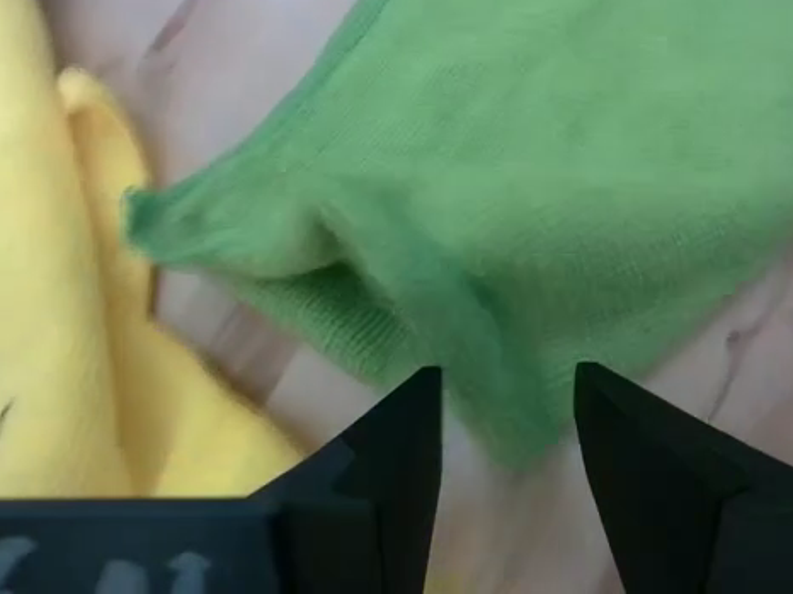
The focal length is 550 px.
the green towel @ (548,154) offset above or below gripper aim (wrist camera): up by 4.1 centimetres
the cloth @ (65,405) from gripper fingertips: 11.5 centimetres
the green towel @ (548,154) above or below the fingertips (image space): above
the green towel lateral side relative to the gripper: right
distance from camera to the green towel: 14.2 centimetres
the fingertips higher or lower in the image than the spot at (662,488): higher
